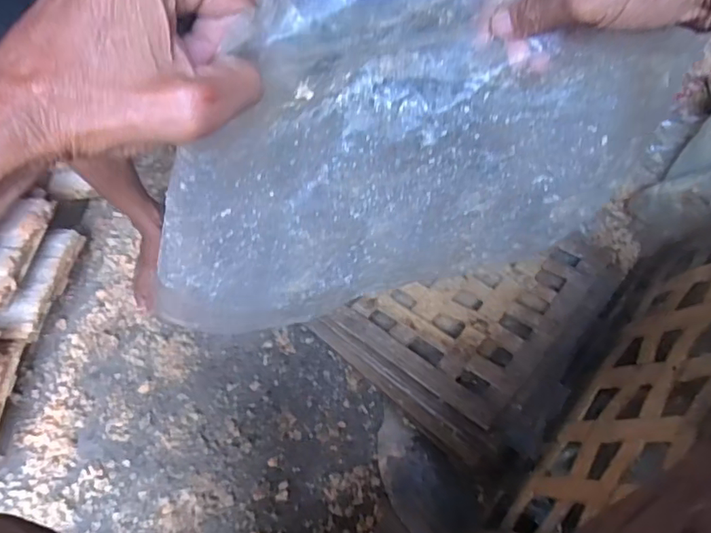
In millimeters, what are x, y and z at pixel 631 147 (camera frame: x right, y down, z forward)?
(221, -95, 428)

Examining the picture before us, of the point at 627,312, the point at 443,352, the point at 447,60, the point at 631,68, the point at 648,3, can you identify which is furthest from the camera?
the point at 627,312

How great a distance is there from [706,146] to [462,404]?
0.66 meters

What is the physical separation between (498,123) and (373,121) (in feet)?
0.30

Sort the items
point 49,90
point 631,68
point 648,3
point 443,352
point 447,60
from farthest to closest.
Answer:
point 443,352, point 631,68, point 447,60, point 648,3, point 49,90

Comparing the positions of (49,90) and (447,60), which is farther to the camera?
(447,60)

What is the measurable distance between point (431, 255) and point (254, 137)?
0.815 ft

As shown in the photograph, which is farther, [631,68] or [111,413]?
[111,413]

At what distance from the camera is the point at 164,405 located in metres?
0.84

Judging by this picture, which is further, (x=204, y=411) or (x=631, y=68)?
(x=204, y=411)

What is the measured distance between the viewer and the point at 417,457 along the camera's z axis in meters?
0.73

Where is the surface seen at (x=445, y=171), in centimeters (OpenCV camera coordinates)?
(6.7, -7.1, 39.7)

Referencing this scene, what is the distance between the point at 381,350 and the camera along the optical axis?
0.74 meters

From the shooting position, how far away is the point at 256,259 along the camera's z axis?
0.40 m

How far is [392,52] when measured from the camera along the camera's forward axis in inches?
12.88

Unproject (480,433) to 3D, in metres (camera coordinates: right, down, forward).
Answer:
(0.154, 0.205, 0.667)

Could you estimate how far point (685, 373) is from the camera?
1.883ft

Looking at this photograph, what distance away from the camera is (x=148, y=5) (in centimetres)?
20.2

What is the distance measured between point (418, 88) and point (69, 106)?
209 mm

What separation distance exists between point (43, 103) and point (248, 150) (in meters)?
0.12

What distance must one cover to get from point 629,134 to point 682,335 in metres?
0.33

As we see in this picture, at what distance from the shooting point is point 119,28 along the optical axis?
202 millimetres

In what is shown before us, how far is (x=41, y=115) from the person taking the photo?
203 mm
